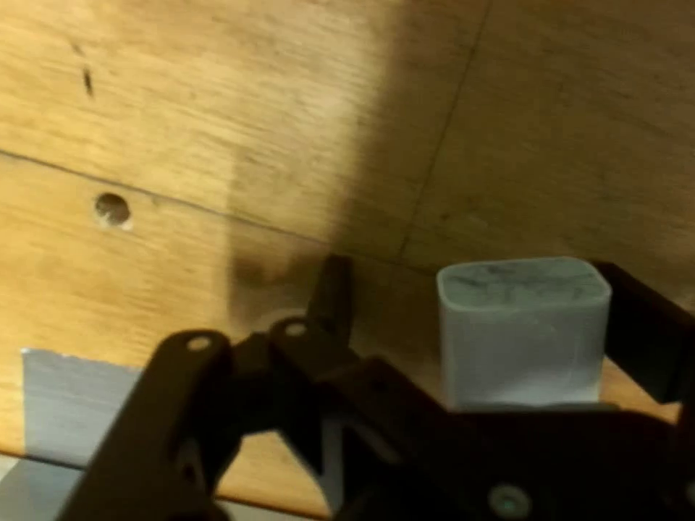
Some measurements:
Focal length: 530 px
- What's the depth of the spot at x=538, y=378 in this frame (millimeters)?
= 133
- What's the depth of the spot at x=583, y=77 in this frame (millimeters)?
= 130
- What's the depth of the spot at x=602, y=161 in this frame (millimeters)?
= 139
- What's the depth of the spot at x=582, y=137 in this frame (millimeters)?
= 136
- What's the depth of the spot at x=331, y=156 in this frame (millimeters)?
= 143
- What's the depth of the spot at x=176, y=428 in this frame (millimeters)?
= 88
